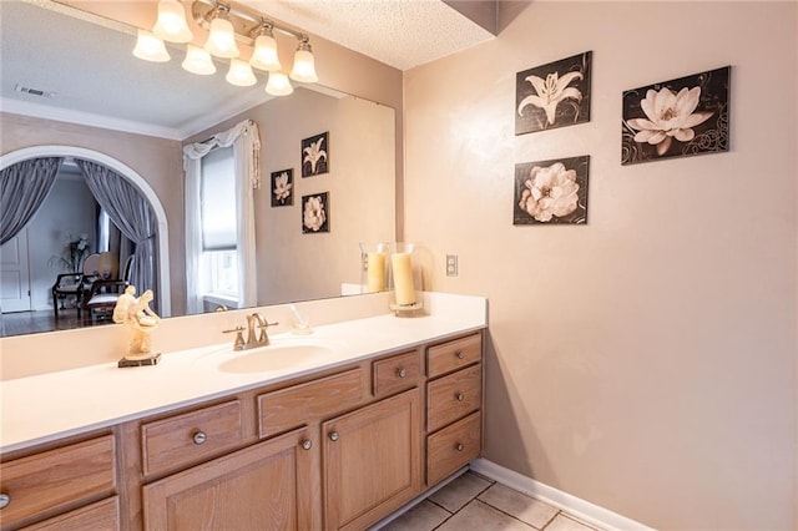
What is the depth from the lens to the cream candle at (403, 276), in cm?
235.5
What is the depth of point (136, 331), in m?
1.465
